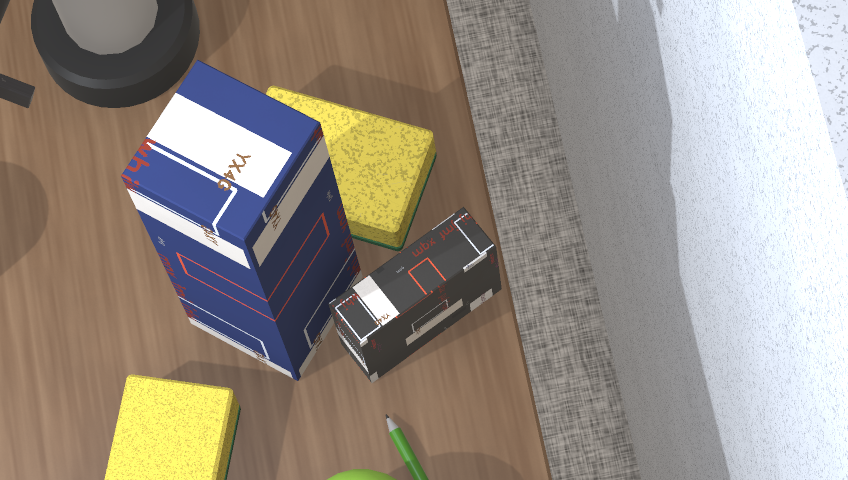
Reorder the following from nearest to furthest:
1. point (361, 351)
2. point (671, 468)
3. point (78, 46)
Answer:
point (361, 351), point (78, 46), point (671, 468)

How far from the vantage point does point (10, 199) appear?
1.50 meters

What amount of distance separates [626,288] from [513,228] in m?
0.39

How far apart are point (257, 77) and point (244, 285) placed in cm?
23.0

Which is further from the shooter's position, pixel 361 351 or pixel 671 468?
pixel 671 468

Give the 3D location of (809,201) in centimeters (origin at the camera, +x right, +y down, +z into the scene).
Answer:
(14.6, -1.5, 97.7)

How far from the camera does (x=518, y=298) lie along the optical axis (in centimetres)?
232.6

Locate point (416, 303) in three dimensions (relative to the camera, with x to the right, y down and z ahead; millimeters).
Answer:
(-4, 34, 1380)

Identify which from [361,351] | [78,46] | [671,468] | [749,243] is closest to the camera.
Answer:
[749,243]

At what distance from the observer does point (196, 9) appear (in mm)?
1525

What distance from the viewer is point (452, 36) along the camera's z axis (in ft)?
4.96

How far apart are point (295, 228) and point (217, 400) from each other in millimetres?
147

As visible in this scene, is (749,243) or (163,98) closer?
(749,243)

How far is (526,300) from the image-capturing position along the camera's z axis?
2325mm

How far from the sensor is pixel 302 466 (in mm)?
1423

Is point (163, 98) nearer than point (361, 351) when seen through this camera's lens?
No

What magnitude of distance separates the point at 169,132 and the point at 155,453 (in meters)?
0.22

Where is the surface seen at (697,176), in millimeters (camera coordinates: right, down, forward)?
(142, -33, 1335)

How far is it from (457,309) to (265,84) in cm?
18.8

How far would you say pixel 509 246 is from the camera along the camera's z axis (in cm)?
234.5

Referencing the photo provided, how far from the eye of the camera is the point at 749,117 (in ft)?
3.59

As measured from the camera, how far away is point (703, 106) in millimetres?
1247

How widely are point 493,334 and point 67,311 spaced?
24.4 cm
